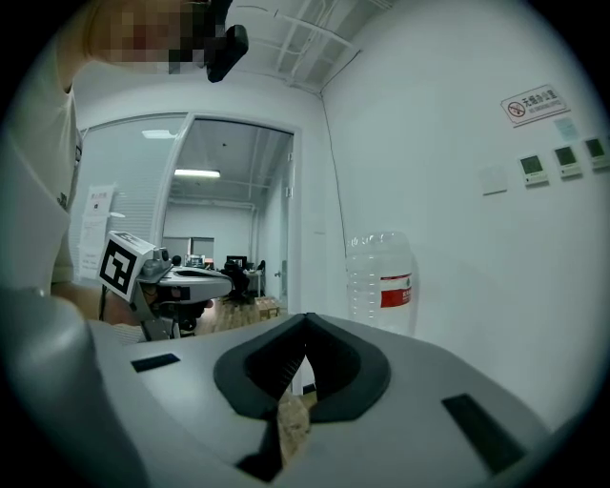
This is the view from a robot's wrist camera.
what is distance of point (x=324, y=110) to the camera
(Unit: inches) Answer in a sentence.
The estimated depth of point (x=324, y=110) from the camera is 45.6 in.
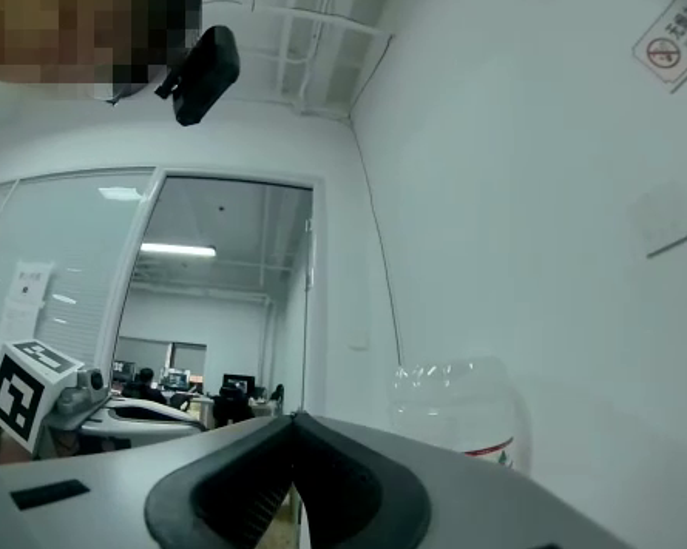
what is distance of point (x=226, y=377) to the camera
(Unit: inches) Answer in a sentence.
The estimated depth of point (x=226, y=377) from the camera is 141.3 in.
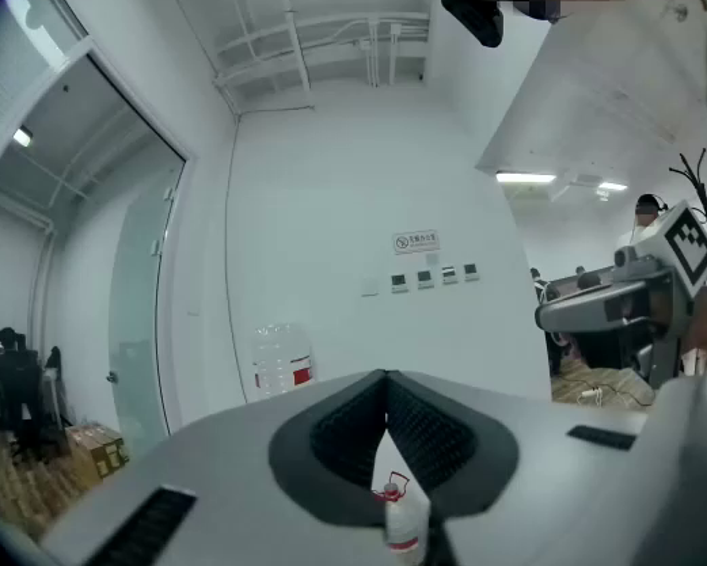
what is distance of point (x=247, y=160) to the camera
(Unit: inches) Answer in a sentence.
The estimated depth of point (x=247, y=160) from the camera is 50.3 in.
